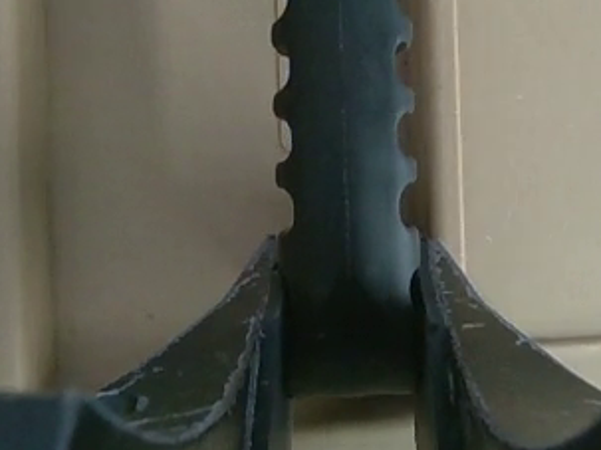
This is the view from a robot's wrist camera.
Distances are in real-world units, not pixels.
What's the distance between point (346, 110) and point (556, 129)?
approximately 59 mm
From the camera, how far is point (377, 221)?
approximately 114 mm
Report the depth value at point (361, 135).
approximately 112 mm
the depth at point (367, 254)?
approximately 114 mm
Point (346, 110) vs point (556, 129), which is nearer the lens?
point (346, 110)
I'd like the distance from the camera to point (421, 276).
approximately 121 mm
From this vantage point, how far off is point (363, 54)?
approximately 110 mm
